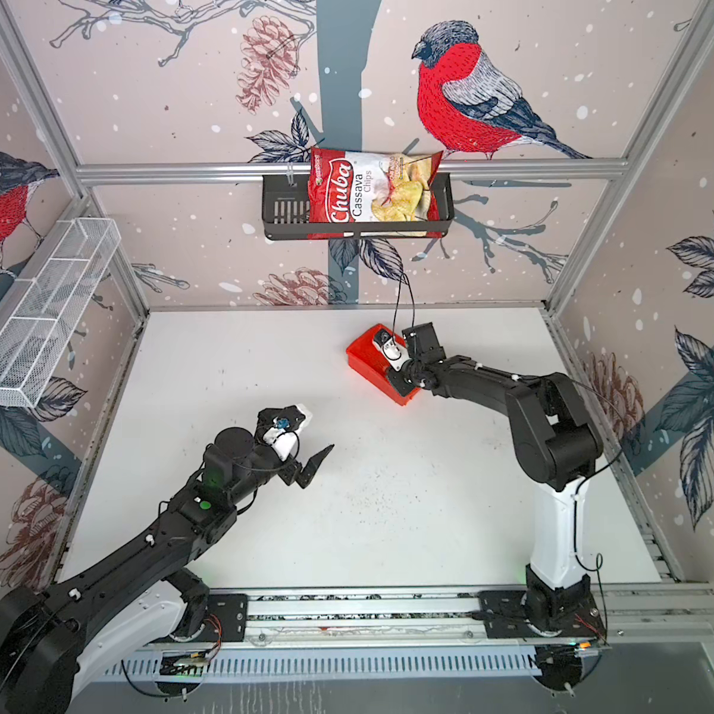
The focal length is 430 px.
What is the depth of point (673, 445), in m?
0.852
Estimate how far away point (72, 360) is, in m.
0.966
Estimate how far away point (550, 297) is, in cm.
124.5
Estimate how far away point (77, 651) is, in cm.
41.2
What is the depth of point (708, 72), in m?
0.771
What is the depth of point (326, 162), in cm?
87.3
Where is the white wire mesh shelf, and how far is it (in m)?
(15, 370), 0.707 m
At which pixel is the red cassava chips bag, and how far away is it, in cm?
(347, 185), 88.9 cm
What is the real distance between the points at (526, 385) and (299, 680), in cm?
58.5
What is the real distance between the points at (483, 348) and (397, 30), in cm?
74.9
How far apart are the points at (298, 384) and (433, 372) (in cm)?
39.6
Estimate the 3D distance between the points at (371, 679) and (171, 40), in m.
1.152
